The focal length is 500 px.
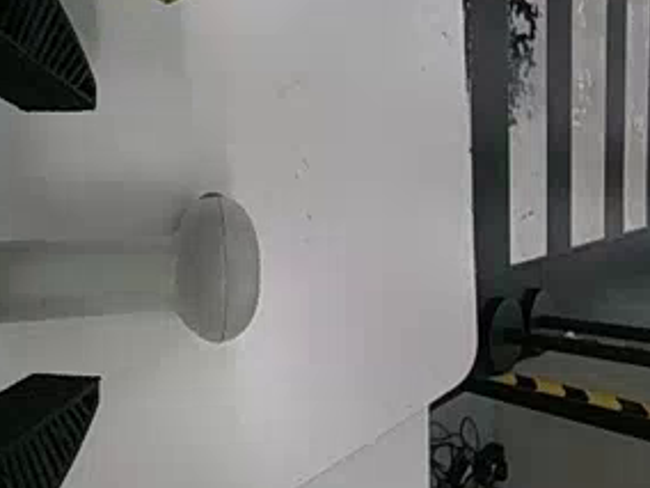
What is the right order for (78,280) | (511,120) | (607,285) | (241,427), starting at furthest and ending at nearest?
1. (607,285)
2. (511,120)
3. (241,427)
4. (78,280)

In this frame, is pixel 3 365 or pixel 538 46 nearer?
pixel 3 365

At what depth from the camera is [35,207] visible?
211 millimetres

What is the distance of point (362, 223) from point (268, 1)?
164 millimetres

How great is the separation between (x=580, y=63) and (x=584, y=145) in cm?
44.5

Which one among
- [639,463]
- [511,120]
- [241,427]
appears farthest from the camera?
[511,120]

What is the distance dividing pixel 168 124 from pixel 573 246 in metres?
2.937

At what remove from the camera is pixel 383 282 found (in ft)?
1.291

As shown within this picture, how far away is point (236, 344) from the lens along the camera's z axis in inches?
11.62

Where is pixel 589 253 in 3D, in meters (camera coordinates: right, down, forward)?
(1.521, 0.053, 3.006)

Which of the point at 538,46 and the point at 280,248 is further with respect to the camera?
the point at 538,46

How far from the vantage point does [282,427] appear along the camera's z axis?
1.067ft

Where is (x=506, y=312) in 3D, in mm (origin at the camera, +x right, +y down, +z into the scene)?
(768, 293, 2188)

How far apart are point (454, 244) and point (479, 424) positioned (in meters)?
1.895

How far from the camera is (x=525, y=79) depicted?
7.597 feet

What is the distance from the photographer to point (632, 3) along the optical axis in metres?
3.414

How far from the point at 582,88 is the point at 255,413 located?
3062mm

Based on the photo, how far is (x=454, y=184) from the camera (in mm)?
463

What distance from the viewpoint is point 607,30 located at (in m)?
3.075

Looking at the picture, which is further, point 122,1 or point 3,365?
point 122,1

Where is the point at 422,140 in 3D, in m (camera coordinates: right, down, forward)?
(0.080, -0.087, 0.425)

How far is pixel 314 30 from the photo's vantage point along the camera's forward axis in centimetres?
33.2

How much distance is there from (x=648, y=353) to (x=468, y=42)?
4.277 ft
